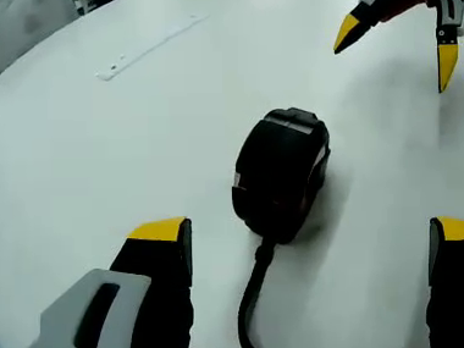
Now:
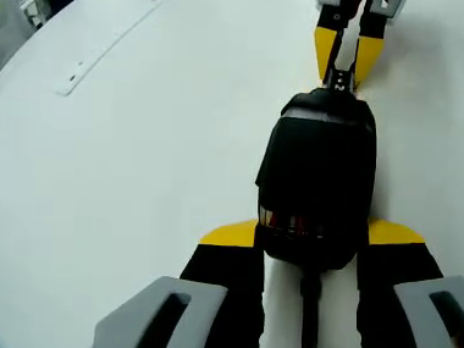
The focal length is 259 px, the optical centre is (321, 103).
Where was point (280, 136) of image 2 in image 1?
[257, 127]
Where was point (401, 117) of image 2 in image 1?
[374, 147]
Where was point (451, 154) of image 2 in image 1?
[410, 183]
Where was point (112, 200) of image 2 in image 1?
[132, 165]
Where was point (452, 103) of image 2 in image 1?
[425, 143]
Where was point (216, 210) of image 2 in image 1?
[212, 186]
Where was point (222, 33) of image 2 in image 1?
[248, 57]
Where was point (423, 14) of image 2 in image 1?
[425, 64]
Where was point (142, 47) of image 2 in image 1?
[179, 54]
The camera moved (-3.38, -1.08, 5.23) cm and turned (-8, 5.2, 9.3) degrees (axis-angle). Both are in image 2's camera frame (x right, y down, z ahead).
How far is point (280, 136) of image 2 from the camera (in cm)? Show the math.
Same point in image 1: (257, 127)
Lens distortion: small
Corrected for the turn = (257, 127) rotated by (8, -5.2, -9.3) degrees = (234, 103)
Shift in x = 234 − 280 = -46 px
Pixels from centre = 234 − 321 = -87 px
Depth = (focal length × move right − pixels from centre × move ahead) ÷ shift = (259 × (-3.38) − (-87) × 5.23) ÷ (-46) = (-875.42 − (-455.01)) ÷ (-46) = -420.41 ÷ (-46) = 9.1 cm
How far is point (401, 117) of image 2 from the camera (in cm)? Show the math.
Same point in image 1: (374, 147)
Lens distortion: small
Corrected for the turn = (374, 147) rotated by (8, -5.2, -9.3) degrees = (353, 103)
Shift in x = 353 − 401 = -48 px
Pixels from centre = 353 − 321 = 32 px
Depth = (focal length × move right − pixels from centre × move ahead) ÷ shift = (259 × (-3.38) − 32 × 5.23) ÷ (-48) = (-875.42 − 167.36) ÷ (-48) = -1042.78 ÷ (-48) = 21.7 cm
